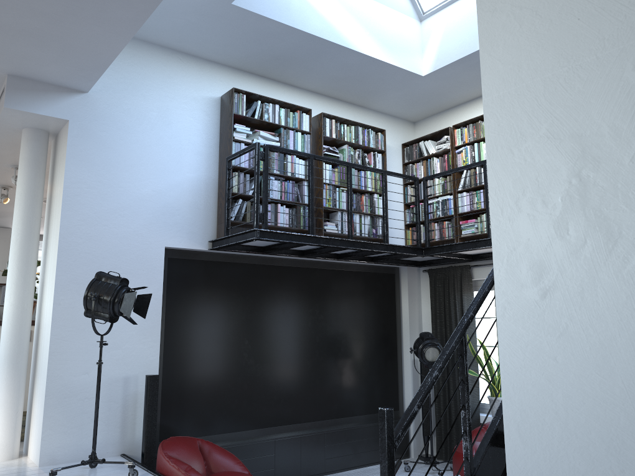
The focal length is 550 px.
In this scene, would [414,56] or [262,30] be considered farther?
[414,56]

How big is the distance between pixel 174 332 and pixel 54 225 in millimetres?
1525

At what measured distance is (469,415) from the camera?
7.73ft

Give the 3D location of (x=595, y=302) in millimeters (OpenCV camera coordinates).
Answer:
(523, 120, 1044)

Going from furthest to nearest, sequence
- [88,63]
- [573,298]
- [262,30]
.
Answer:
[262,30] → [88,63] → [573,298]

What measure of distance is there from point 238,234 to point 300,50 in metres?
2.11

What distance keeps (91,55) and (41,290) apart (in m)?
2.28

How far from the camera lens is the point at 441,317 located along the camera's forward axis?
23.4 ft

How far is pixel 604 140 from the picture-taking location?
1052mm

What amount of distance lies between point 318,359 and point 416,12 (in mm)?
4253

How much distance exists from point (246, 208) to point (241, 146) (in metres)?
0.66

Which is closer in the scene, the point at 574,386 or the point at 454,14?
the point at 574,386

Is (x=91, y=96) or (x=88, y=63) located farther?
(x=91, y=96)

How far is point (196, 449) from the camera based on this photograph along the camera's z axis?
15.9 ft

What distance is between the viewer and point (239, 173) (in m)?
5.41

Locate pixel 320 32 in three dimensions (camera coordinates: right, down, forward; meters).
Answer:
(0.03, -2.10, 5.54)

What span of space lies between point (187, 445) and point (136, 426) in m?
0.62

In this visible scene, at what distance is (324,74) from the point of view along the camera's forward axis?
20.9ft

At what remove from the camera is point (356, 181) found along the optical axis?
6725 mm

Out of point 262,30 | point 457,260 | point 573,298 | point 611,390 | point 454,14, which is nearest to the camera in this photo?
point 611,390

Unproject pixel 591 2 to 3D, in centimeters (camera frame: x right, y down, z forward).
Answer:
(55, -47, 109)

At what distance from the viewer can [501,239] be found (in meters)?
1.22

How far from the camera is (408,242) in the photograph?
7461 millimetres
